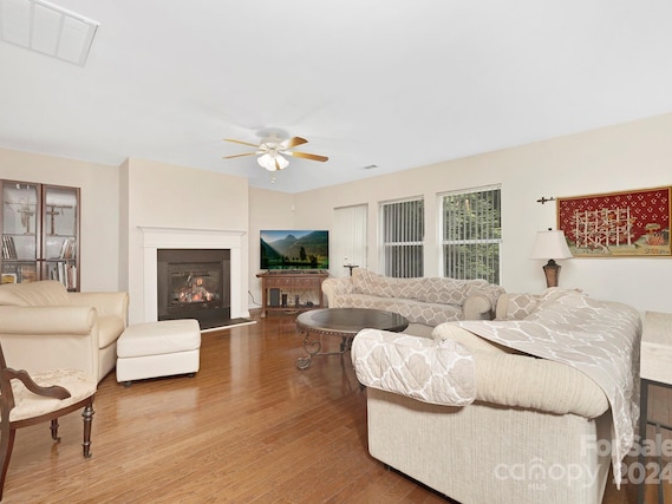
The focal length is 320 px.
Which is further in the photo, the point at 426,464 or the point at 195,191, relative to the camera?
the point at 195,191

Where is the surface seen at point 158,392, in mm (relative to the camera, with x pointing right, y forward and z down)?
(-1519, 2701, 1202)

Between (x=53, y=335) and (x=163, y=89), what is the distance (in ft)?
7.20

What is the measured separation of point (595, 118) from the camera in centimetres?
342

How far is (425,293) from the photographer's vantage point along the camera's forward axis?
470cm

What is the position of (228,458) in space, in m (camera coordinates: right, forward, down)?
(-0.62, 1.83, 1.19)

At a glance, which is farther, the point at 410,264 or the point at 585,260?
the point at 410,264

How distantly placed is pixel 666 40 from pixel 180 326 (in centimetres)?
438

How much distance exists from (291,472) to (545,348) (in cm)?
140

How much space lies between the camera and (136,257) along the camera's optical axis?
4.67m

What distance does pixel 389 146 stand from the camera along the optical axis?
14.1ft

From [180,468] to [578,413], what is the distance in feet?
6.24

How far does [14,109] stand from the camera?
3021mm

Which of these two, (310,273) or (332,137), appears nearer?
(332,137)

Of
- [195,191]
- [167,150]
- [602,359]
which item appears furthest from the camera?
[195,191]

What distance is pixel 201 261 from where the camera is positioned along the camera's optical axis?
5322 mm

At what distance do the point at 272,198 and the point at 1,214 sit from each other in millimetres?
4235

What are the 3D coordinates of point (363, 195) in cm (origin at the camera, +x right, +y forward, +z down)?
(50, 610, -107)

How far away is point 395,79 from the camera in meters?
2.62

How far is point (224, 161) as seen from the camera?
4870mm

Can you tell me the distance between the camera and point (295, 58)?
2.29m

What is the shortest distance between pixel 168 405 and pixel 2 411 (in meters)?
1.11

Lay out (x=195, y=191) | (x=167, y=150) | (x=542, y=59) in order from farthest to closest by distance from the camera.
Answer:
1. (x=195, y=191)
2. (x=167, y=150)
3. (x=542, y=59)
